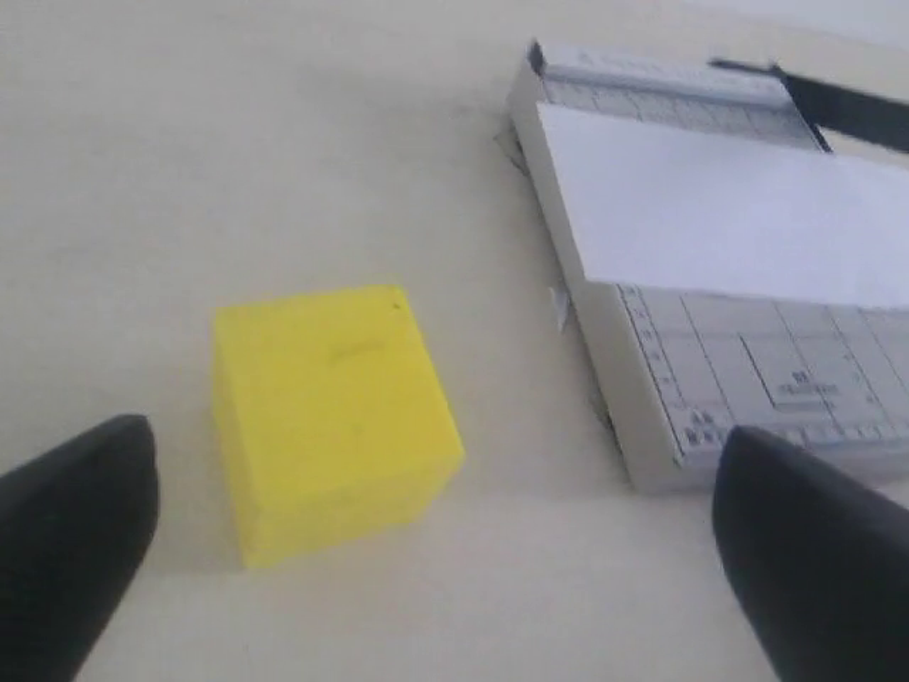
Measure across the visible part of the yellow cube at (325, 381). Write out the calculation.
True size ≈ 8.4 cm
Opposite edges: (307, 294), (359, 535)
Size in pixels = sqrt((359 - 307)^2 + (535 - 294)^2) = 247 px
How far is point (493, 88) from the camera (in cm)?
41.6
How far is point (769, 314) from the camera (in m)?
0.31
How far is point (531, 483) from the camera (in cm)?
27.6
